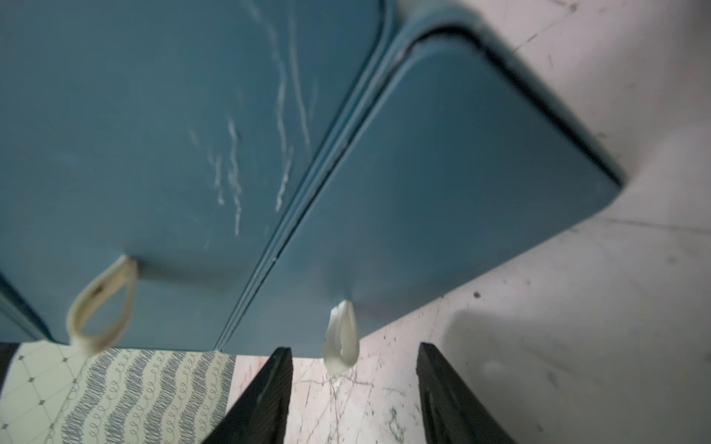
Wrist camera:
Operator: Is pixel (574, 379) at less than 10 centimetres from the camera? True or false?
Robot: true
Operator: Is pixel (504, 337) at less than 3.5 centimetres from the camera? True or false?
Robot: false
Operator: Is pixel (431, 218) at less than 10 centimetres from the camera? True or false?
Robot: true
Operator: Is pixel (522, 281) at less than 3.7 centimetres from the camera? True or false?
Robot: false
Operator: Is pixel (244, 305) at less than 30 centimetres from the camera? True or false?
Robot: true
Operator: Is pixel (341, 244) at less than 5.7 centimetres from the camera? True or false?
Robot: false
